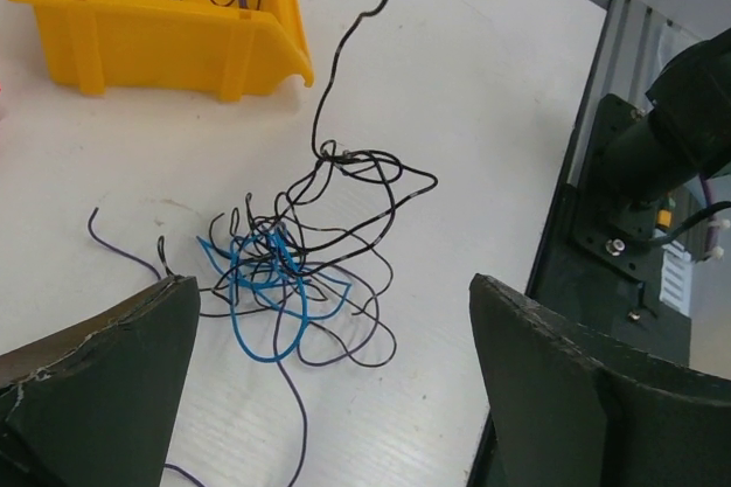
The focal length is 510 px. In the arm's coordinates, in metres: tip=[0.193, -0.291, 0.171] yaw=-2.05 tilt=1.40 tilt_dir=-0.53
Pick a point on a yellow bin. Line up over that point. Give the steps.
Yellow bin: at (167, 40)
Where the gripper would land: (254, 393)
Gap right in the picture ≈ -0.077 m
Gap up in the picture ≈ 0.191 m
Picture right, in the arm's axes = (cos(yaw), sin(yaw)) = (cos(-2.05), sin(-2.05)) = (-0.461, -0.887)
Picture up, in the arm's axes = (-sin(yaw), cos(yaw)) = (0.887, -0.461)
Move = gap right × picture right + gap up × picture up = -0.077 × (-0.461, -0.887) + 0.191 × (0.887, -0.461) = (0.205, -0.020) m
New position = tip + move = (0.193, -0.291) + (0.205, -0.020) = (0.398, -0.311) m
Distance to move = √(0.205² + (-0.020)²) = 0.206 m
Lined up already (within 0.02 m)? 0.206 ≥ 0.02, so no
